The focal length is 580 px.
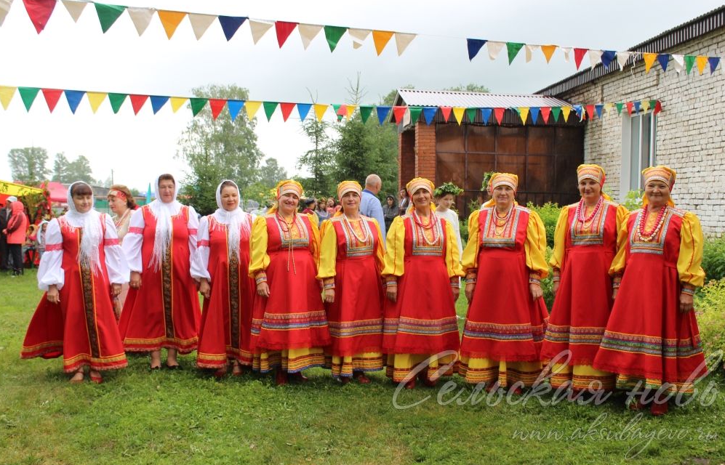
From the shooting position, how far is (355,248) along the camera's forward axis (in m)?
5.37

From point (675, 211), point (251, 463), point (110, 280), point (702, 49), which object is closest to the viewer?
point (251, 463)

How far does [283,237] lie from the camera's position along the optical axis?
5.37 m

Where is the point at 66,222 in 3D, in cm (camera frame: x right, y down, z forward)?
(-270, -9, 528)

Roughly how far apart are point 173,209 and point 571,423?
13.5 ft

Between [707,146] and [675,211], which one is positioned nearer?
[675,211]

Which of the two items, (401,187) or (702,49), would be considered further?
(401,187)

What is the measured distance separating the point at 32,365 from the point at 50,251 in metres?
1.56

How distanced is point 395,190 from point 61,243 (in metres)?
15.6

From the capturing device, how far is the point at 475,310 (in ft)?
16.9

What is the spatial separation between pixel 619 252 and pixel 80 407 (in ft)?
15.1

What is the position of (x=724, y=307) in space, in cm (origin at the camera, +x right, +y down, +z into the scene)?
(363, 75, 577)

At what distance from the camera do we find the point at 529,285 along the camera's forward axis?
16.8ft

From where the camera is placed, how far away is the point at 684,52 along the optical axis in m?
10.5

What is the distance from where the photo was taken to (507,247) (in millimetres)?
5098

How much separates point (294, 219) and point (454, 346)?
1920 millimetres

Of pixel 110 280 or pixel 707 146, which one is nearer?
pixel 110 280

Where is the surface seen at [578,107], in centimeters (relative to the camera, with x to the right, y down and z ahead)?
(451, -260, 1202)

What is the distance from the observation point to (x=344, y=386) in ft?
17.4

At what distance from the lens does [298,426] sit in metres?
4.41

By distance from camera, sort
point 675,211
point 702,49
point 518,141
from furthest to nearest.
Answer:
point 518,141
point 702,49
point 675,211

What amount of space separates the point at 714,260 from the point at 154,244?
23.1 ft

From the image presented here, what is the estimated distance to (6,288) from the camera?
11236 mm
